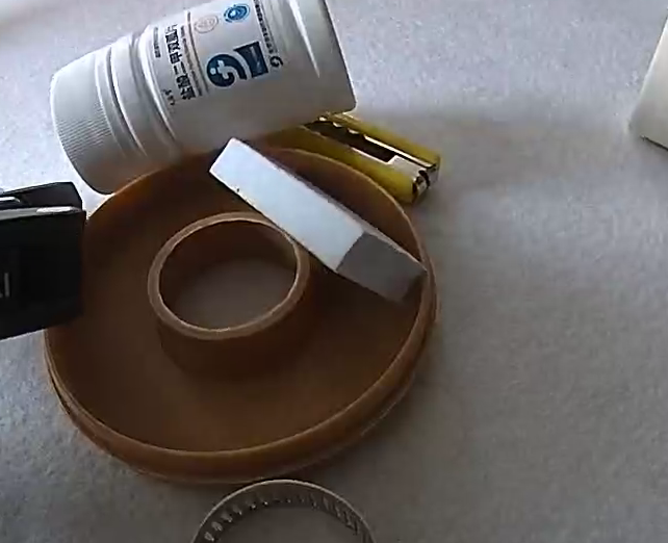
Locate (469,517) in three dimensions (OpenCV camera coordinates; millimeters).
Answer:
(26, 46, 114)

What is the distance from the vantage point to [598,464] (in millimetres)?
120

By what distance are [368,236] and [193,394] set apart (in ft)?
0.153

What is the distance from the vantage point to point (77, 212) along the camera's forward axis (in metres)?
0.101

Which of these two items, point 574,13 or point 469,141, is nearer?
point 469,141

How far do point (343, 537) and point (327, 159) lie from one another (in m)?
0.088

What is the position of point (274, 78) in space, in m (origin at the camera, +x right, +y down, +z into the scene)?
(-0.013, -0.044, 0.141)

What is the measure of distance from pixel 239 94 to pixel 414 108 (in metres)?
0.068

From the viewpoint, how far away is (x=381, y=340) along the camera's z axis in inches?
4.97

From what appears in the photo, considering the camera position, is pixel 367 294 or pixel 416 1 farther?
pixel 416 1

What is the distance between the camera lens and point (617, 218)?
0.538ft

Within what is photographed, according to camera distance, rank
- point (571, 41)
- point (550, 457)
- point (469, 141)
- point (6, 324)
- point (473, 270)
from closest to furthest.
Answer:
point (6, 324) → point (550, 457) → point (473, 270) → point (469, 141) → point (571, 41)

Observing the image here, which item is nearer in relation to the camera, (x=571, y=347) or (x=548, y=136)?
(x=571, y=347)

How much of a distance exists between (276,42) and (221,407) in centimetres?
8.1

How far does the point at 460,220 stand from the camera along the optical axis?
0.162 meters

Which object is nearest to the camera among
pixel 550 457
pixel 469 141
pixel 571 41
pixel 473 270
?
pixel 550 457

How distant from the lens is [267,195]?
12.9cm

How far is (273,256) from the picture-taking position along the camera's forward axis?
0.470ft

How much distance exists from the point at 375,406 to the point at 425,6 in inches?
7.10

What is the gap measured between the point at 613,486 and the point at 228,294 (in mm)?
92

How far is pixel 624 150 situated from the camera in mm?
183

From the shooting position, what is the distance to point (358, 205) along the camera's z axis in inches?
5.94

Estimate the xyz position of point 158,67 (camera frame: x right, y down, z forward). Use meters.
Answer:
(-0.040, -0.049, 0.141)
